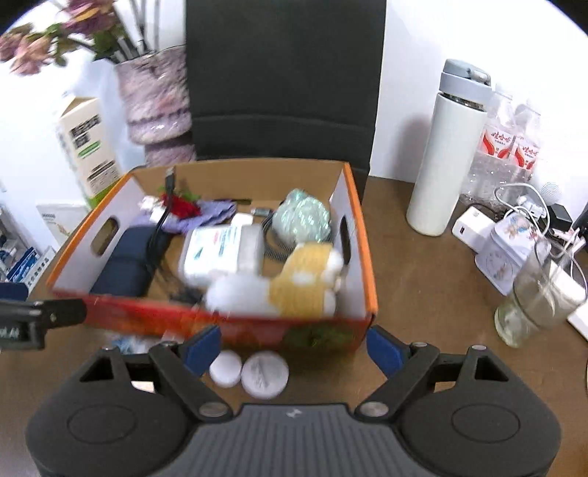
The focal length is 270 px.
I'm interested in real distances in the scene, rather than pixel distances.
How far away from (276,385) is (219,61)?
362 mm

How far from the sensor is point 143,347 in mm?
190

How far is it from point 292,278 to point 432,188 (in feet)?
0.688

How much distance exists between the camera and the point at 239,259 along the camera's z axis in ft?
0.830

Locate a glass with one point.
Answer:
(536,293)

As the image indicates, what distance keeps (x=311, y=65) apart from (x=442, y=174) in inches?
7.76

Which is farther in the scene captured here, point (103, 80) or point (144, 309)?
point (103, 80)

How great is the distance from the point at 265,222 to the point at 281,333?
0.169 m

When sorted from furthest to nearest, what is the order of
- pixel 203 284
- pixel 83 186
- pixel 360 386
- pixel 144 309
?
1. pixel 83 186
2. pixel 203 284
3. pixel 360 386
4. pixel 144 309

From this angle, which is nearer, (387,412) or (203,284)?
(387,412)

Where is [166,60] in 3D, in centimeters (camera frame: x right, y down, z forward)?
(-17.7, -27.6, 26.3)

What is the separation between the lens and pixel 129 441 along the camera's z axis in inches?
1.52

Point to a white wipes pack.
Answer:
[220, 252]

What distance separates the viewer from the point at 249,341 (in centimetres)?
22.2

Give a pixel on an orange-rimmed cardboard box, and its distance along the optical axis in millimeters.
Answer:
(362,235), 236 millimeters

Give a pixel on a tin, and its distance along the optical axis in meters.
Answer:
[506,252], 0.253 meters

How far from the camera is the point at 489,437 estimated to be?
37mm

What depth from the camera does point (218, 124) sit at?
0.324m

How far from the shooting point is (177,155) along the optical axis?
0.385 metres

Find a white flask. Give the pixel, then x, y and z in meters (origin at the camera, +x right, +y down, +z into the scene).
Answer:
(448, 157), at (0.172, -0.120, 0.258)

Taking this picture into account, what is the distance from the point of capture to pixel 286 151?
0.341 meters

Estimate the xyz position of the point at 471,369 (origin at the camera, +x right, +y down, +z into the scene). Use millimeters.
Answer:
(55, 34, 69)
